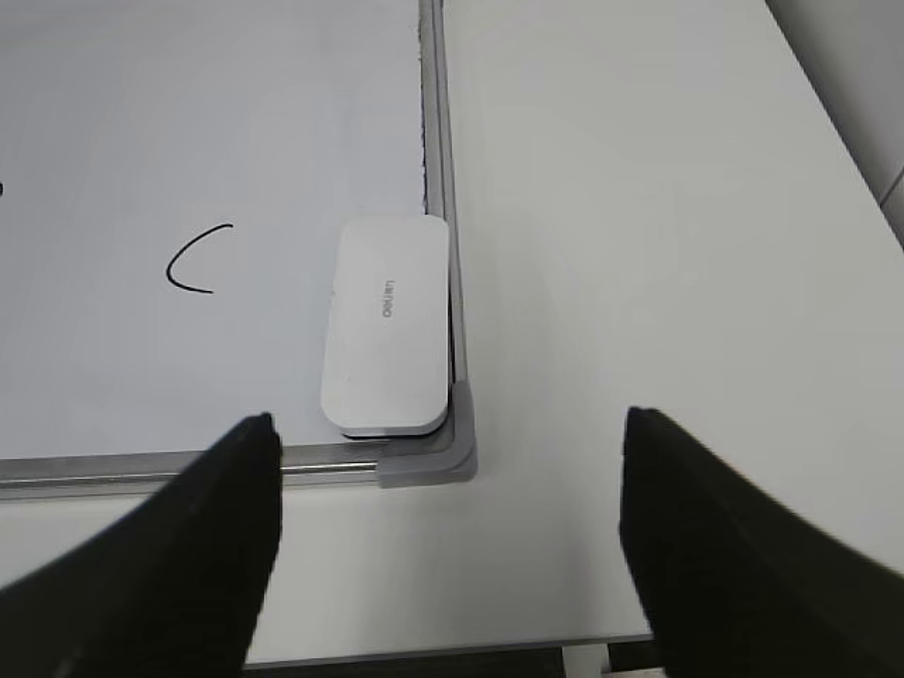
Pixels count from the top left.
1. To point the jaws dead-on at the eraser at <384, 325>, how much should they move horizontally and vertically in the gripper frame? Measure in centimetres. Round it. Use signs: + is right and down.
[-3, 8]
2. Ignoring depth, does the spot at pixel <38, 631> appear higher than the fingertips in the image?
no
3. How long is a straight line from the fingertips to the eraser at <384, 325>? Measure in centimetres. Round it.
24
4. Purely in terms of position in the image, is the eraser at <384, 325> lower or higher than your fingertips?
higher
